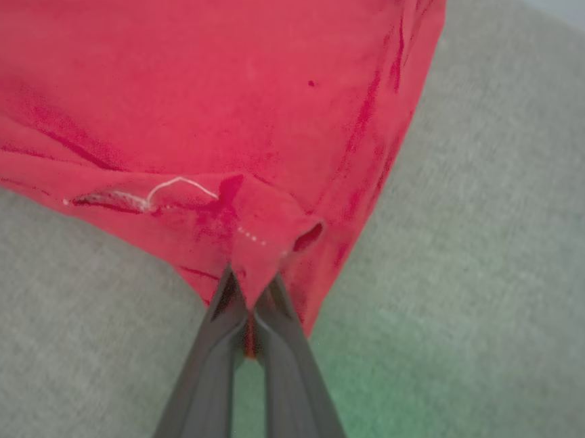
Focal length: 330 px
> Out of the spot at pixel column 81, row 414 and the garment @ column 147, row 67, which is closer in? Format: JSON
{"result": "spot at pixel column 81, row 414"}
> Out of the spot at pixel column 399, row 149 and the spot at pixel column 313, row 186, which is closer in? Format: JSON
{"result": "spot at pixel column 313, row 186"}
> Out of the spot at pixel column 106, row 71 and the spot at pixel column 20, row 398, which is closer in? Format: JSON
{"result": "spot at pixel column 20, row 398"}
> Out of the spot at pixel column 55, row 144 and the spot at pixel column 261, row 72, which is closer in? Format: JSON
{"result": "spot at pixel column 55, row 144"}
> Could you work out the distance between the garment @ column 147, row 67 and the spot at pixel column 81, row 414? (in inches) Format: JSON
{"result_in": 4.8}
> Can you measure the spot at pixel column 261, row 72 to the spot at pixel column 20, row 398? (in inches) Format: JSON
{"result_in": 5.4}
